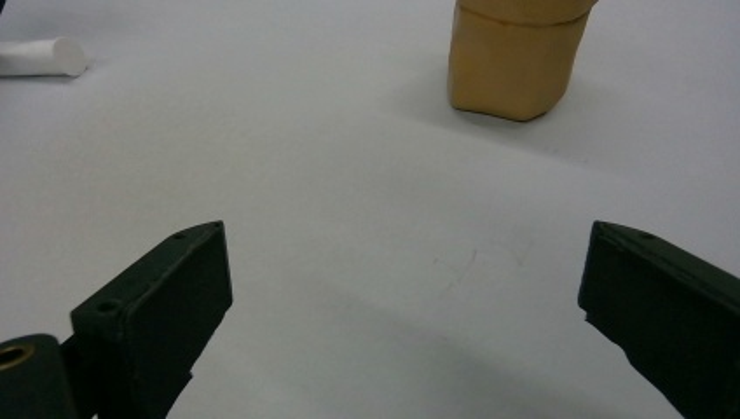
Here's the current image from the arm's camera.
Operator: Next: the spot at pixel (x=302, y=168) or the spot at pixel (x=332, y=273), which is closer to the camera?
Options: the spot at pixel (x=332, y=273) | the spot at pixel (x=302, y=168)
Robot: the spot at pixel (x=332, y=273)
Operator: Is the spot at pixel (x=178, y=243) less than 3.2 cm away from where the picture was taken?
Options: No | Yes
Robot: No
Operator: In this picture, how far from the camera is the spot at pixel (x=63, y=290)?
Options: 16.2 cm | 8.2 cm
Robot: 16.2 cm
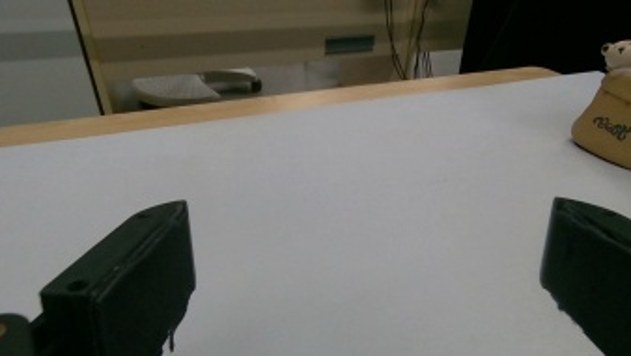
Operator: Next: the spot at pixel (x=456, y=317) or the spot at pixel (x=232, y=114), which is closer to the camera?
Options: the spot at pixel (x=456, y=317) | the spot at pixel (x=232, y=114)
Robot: the spot at pixel (x=456, y=317)
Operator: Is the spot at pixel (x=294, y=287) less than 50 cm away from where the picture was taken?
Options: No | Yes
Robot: Yes
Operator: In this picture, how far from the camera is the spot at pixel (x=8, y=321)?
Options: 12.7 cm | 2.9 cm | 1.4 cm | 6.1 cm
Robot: 6.1 cm
